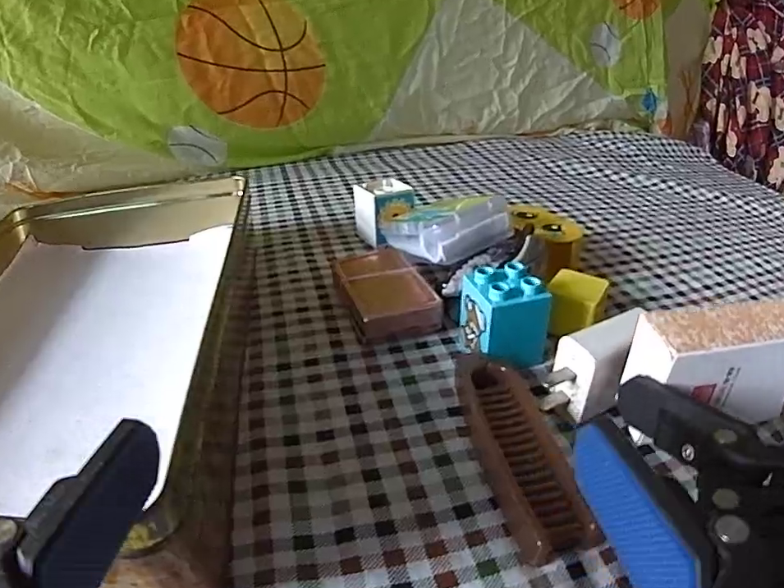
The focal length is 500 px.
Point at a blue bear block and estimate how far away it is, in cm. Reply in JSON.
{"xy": [504, 301], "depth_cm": 20.8}
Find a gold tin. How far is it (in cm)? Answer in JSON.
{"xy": [171, 568], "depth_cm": 11.0}
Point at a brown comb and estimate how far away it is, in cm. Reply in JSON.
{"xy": [527, 469], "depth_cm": 15.8}
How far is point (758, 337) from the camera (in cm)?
13.5
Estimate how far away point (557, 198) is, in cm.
43.2
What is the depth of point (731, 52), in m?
0.642
